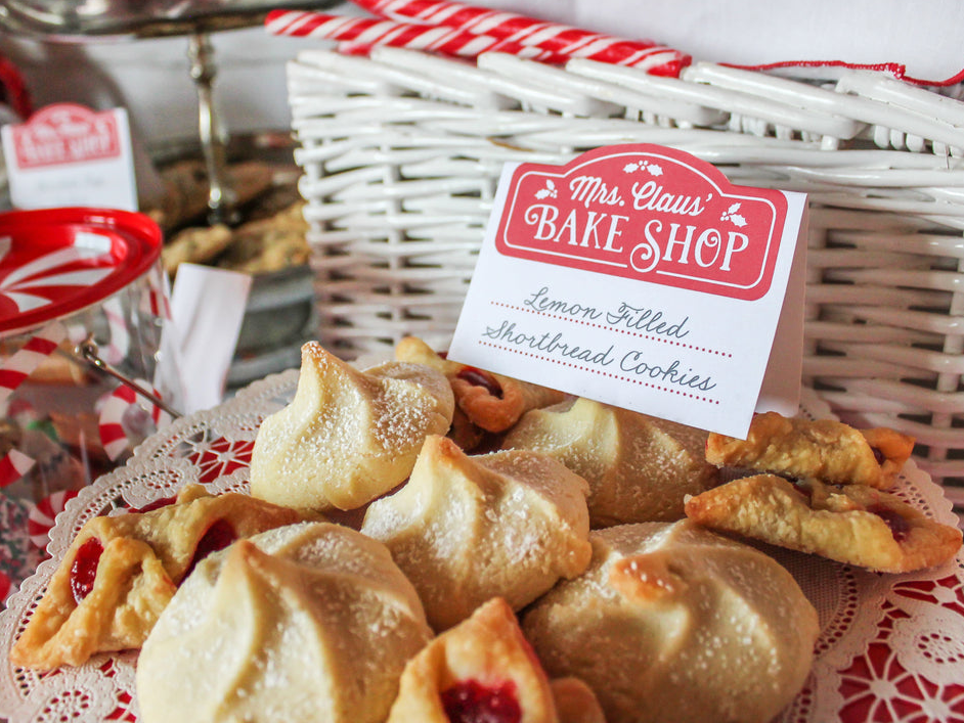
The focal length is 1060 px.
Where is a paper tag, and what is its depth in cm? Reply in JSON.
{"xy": [641, 286], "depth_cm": 29.0}
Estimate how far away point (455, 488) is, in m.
0.251
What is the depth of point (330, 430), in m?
0.283
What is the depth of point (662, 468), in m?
0.282
